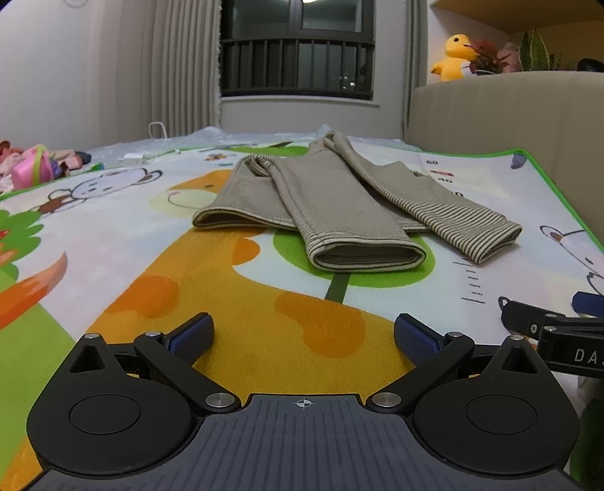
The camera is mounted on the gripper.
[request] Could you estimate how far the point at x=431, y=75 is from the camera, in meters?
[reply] 1.162
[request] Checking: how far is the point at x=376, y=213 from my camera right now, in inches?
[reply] 10.5
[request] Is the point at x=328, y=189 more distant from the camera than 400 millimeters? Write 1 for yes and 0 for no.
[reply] 0
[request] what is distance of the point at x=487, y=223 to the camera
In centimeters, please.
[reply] 24.1
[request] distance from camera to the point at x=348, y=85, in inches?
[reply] 81.5
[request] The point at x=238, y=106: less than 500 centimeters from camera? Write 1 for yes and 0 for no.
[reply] 1
